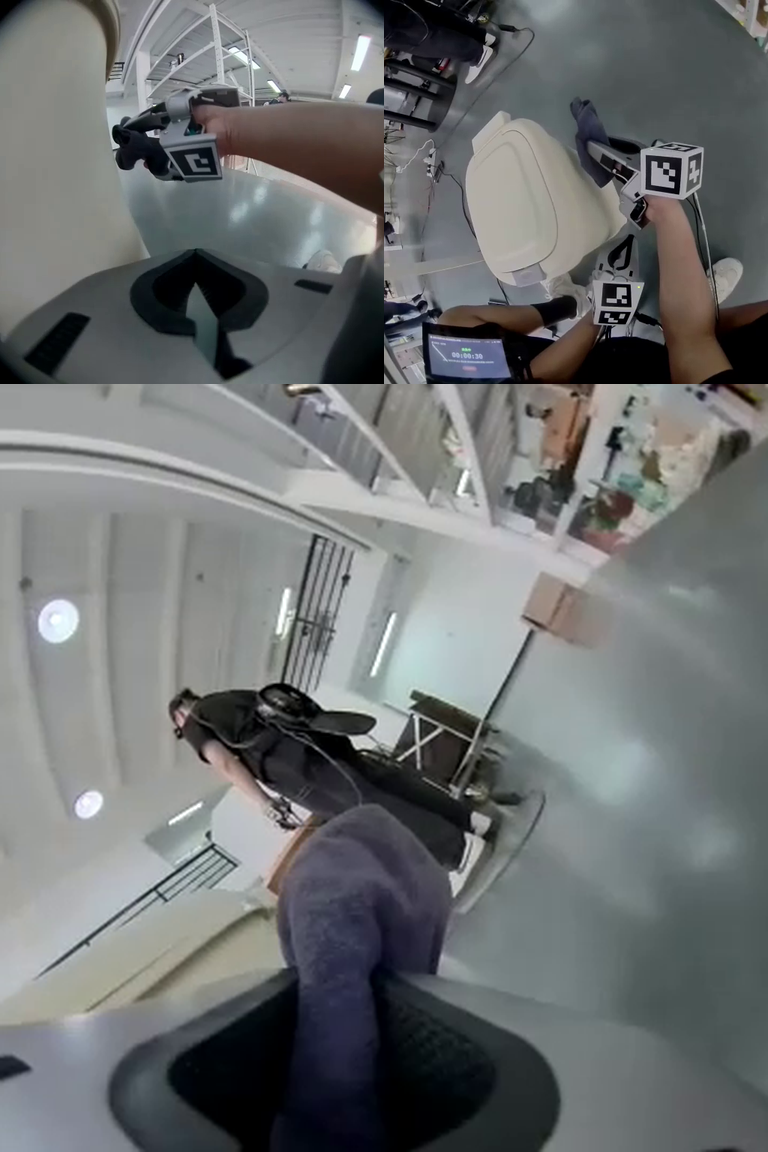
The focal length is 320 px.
The z-distance from the camera to the cloth at pixel (349,913) is 0.3 ft.
The camera's distance to the surface at (499,597) comes out to 16.0 ft.
The range from the camera to the surface at (309,575) is 16.3 ft.
The depth of the surface at (244,782) is 4.4 ft.
The estimated distance from the surface at (244,782) to the cloth at pixel (349,913) is 4.6 ft.
The surface at (475,577) appears at a camera distance of 16.0 ft.
